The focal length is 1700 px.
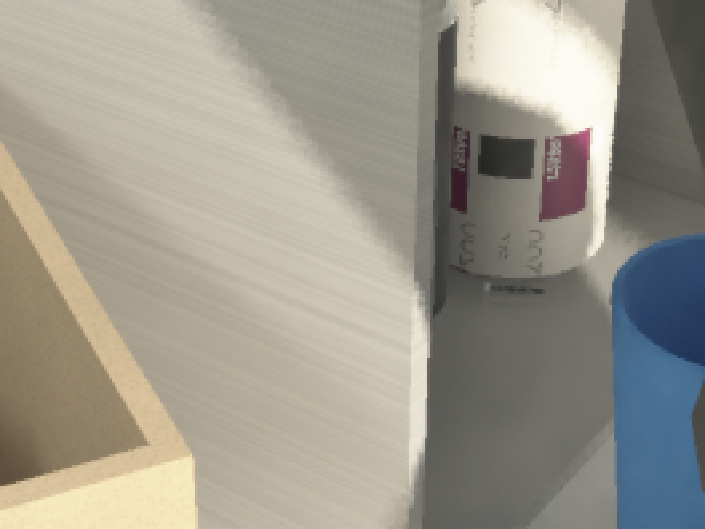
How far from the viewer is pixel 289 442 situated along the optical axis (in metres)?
0.522

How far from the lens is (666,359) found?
1.586ft

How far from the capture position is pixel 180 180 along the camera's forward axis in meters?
0.498

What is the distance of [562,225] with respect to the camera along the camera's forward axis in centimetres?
68.6

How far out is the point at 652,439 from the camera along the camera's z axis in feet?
1.660
